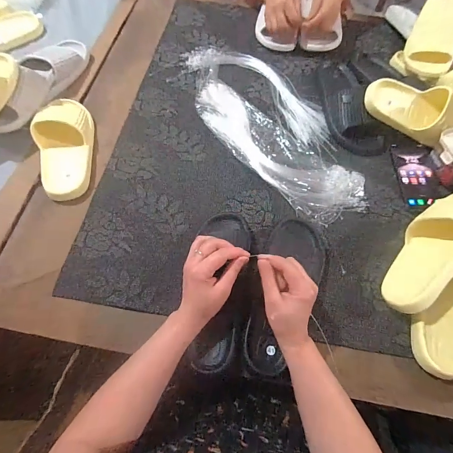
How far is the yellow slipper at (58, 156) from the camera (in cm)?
61.0
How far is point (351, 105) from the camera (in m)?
0.65
